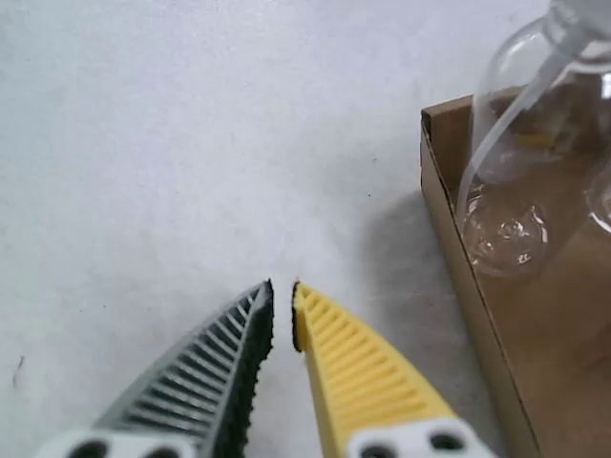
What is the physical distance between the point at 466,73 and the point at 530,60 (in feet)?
0.430

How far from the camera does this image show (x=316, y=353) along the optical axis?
0.363 ft

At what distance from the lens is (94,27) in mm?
326

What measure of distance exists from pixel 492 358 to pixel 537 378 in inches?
1.38

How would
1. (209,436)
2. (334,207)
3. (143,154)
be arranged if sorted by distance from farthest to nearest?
(143,154) > (334,207) > (209,436)

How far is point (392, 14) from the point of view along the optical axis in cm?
26.4

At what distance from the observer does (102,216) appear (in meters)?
0.236

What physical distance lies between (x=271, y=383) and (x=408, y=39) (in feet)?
0.665

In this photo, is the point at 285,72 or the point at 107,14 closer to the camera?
the point at 285,72

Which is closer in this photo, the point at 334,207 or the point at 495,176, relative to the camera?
the point at 495,176

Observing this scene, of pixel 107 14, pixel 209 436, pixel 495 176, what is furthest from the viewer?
pixel 107 14

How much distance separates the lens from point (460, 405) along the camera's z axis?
0.517 ft

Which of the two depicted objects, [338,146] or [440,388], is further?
[338,146]

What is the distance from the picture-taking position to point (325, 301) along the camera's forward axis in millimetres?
132

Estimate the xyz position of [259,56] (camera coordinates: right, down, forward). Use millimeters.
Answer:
(-30, -109, 272)

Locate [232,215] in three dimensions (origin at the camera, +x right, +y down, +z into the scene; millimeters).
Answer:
(-37, -7, 218)

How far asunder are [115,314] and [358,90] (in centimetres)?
17.2

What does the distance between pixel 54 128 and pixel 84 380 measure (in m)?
0.170

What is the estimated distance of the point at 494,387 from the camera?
14.6cm

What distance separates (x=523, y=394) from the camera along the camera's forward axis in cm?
15.4

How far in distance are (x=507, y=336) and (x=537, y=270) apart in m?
0.030

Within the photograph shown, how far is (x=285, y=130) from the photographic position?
23.8 cm

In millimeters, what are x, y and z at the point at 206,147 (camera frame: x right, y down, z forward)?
(-56, -46, 244)
